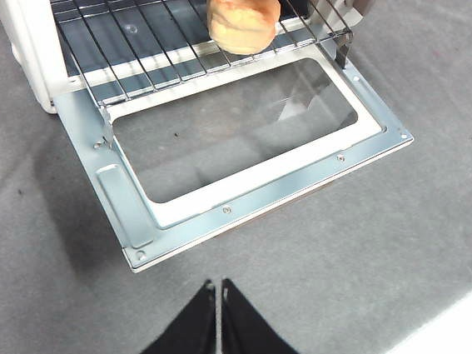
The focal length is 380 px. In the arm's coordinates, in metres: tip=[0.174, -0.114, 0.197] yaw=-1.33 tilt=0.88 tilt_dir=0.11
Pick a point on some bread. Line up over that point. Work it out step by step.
Bread: at (241, 25)
Spot straight below the gripper: (183, 350)
Gap right in the picture ≈ 0.031 m
Gap up in the picture ≈ 0.244 m
Picture right, in the arm's axes = (cos(yaw), sin(yaw)) = (cos(-1.33), sin(-1.33)) = (0.238, -0.971)
Picture up, in the arm's axes = (-sin(yaw), cos(yaw)) = (0.971, 0.238)
Move = gap right · picture right + gap up · picture up = 0.031 · (0.238, -0.971) + 0.244 · (0.971, 0.238) = (0.244, 0.028) m
Target = tip + move = (0.174, -0.114) + (0.244, 0.028) = (0.418, -0.086) m
Distance to move = √(0.244² + 0.028²) = 0.246 m
Already lined up (within 0.02 m)? 0.246 ≥ 0.02, so no
